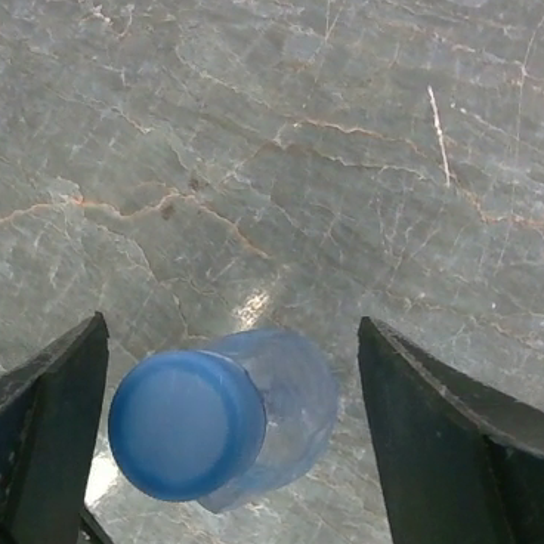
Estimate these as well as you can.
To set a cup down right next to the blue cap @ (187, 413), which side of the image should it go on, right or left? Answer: left
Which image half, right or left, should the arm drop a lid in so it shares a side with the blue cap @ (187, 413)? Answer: left
